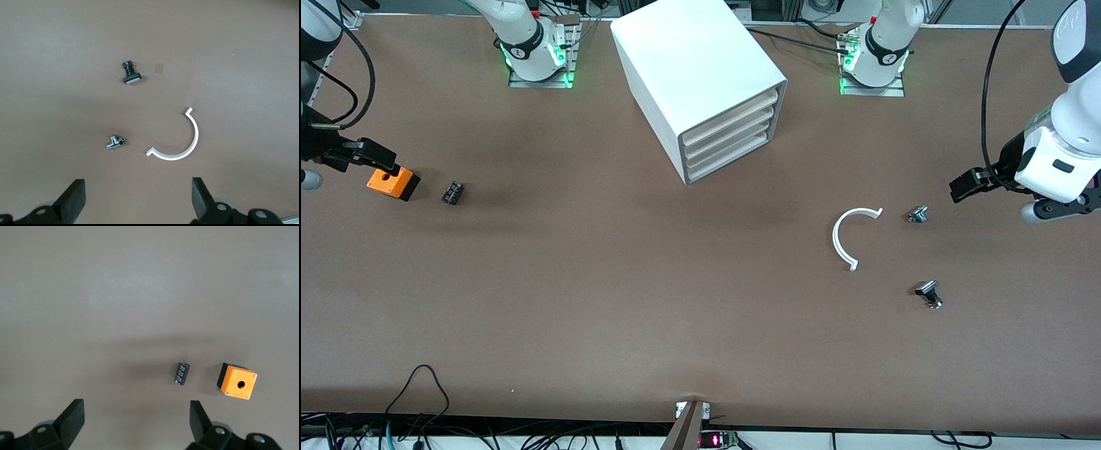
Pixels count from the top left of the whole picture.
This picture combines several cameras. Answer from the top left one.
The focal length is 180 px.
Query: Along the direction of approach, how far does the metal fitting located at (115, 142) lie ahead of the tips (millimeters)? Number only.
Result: 380
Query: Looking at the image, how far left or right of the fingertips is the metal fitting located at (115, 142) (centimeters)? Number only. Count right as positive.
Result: -9.9
